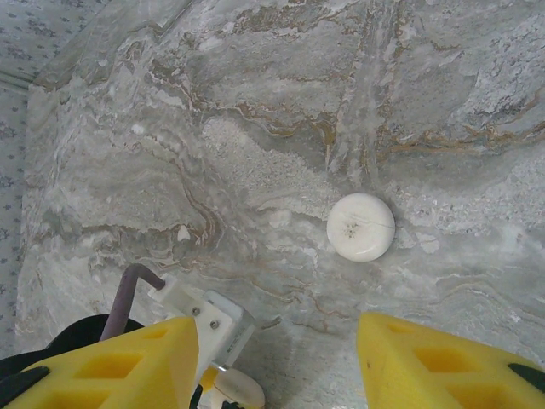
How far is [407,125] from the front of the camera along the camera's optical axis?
9.44 inches

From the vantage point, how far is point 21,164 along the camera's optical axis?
29.69 inches

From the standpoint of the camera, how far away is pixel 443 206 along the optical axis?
0.22 meters

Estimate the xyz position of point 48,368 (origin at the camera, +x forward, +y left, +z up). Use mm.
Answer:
(65, 44, -32)

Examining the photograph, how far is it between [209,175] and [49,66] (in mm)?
575

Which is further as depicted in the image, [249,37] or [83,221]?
[83,221]

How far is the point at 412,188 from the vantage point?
0.23m

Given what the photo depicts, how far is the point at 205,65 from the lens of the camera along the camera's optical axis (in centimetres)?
38.3

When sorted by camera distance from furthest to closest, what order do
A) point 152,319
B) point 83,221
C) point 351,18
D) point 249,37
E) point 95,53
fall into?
1. point 95,53
2. point 83,221
3. point 152,319
4. point 249,37
5. point 351,18

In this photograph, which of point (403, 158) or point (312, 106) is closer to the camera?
point (403, 158)

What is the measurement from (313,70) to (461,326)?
229mm

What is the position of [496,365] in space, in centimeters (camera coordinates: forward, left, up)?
(6.2, -4.2, -3.0)

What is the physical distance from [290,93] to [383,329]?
0.862 ft

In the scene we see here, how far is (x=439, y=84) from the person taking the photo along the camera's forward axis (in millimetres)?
230

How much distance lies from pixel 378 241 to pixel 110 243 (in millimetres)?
390

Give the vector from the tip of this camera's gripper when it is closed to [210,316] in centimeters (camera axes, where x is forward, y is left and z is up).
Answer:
(13.4, 4.4, -4.1)

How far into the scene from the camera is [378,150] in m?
0.25

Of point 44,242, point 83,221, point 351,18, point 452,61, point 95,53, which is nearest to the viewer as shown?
point 452,61

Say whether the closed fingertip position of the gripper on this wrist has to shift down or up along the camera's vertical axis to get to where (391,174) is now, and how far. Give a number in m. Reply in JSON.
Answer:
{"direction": "up", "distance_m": 0.058}

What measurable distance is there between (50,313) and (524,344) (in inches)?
25.77

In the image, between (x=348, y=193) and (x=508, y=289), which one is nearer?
(x=508, y=289)

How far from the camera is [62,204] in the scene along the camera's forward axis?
1.894 ft

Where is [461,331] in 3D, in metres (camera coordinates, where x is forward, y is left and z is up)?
(0.207, -0.118, -0.079)

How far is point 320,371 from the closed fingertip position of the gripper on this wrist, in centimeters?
19.7

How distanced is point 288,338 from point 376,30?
0.26 m

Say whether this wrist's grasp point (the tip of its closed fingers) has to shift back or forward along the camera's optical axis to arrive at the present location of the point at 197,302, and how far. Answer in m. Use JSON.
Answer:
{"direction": "forward", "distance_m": 0.142}

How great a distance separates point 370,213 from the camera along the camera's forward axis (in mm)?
229
